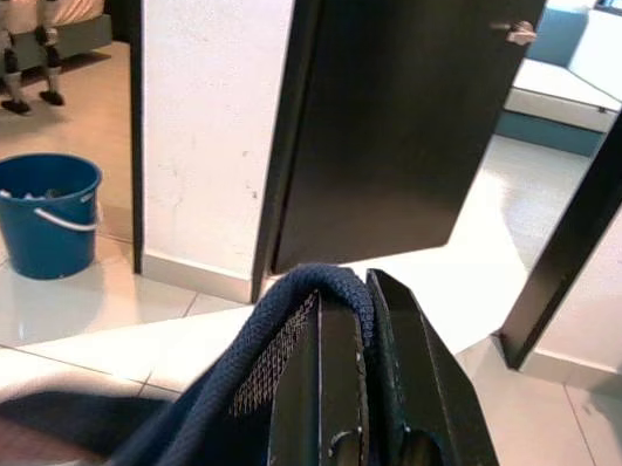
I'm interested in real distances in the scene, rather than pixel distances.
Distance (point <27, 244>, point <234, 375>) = 49 inches
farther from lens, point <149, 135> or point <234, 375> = point <149, 135>
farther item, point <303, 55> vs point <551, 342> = point <551, 342>
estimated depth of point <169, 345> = 45 inches
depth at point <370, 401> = 3 inches
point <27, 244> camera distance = 45 inches
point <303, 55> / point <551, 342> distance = 36 inches
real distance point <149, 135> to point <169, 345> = 20 inches
